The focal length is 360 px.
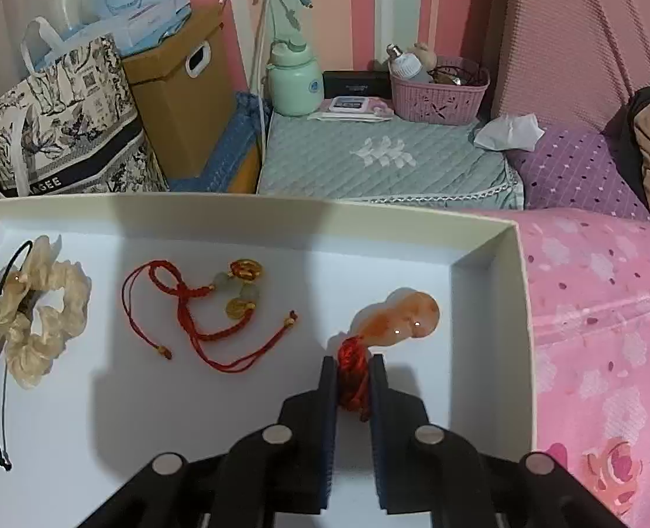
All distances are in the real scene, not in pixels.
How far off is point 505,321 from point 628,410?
0.078 metres

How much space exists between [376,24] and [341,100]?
0.183 m

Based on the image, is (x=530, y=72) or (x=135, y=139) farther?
(x=530, y=72)

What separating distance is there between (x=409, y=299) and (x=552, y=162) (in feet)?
1.793

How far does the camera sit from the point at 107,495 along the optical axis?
0.353ft

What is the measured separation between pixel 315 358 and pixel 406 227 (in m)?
0.061

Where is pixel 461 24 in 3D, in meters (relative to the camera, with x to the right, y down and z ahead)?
(0.270, -0.497, 0.585)

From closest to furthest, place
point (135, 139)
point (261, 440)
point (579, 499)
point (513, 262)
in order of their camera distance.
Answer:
point (579, 499) → point (261, 440) → point (513, 262) → point (135, 139)

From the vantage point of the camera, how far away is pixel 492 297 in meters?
0.129

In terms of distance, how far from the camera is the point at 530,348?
95 mm

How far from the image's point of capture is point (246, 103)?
763 millimetres

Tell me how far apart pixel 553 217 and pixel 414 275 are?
0.091 meters

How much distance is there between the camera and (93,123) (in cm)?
37.2

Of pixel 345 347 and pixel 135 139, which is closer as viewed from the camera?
pixel 345 347

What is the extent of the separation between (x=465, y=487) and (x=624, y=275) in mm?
152

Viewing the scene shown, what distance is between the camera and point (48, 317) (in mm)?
128

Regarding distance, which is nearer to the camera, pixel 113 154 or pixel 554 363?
pixel 554 363

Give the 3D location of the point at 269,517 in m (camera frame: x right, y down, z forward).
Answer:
(-0.011, 0.045, 0.052)

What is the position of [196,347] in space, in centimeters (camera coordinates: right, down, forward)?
(-5.3, 3.4, 13.8)

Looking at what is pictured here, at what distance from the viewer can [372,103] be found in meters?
0.697

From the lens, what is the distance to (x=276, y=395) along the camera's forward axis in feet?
0.420

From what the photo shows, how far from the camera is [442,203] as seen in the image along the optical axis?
553 millimetres

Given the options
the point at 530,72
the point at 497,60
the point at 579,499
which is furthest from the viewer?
the point at 497,60
